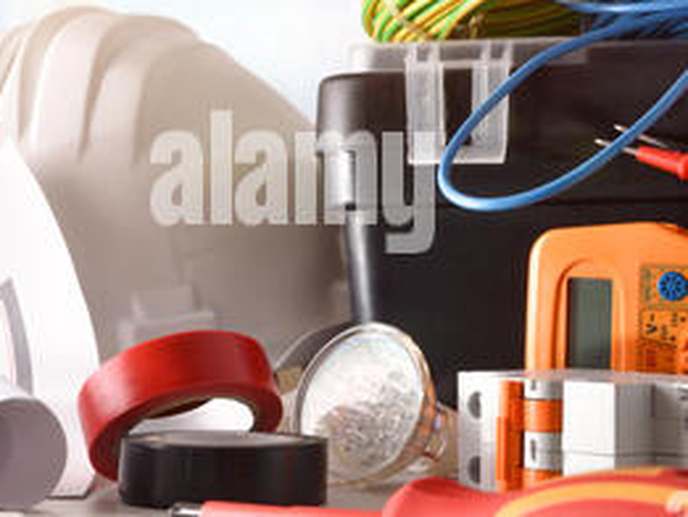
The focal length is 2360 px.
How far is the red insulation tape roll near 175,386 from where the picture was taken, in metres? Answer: 0.757
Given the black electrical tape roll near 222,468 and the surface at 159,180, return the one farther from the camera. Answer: surface at 159,180
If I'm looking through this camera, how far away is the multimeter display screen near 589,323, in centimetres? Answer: 79.6
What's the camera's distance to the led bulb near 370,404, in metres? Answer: 0.797
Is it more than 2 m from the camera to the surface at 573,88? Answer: no
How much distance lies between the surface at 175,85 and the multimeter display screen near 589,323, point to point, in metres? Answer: 0.259
